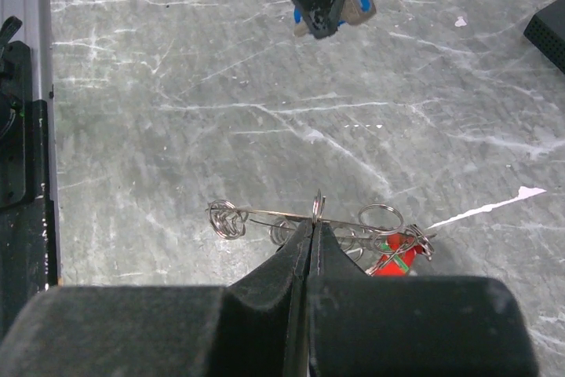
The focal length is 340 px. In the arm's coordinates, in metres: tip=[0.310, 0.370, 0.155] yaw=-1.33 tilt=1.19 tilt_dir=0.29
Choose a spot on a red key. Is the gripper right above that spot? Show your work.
Red key: at (392, 253)
Spot straight below the gripper: (344, 261)
Error right in the image ~ 0.039 m
Error up in the image ~ 0.006 m
Image right, in the arm's axes = (cos(yaw), sin(yaw)) = (cos(-1.33), sin(-1.33)) = (0.238, -0.971)
Image up, in the arm's axes = (-sin(yaw), cos(yaw)) = (0.971, 0.238)
Move = error right * image right + error up * image up = 0.039 * (0.238, -0.971) + 0.006 * (0.971, 0.238) = (0.015, -0.036) m
New position = tip + move = (0.310, 0.370) + (0.015, -0.036) = (0.325, 0.334) m
Distance to move = sqrt(0.015**2 + (-0.036)**2) = 0.039 m
Lined up (within 0.02 m)? 0.039 >= 0.02, so no
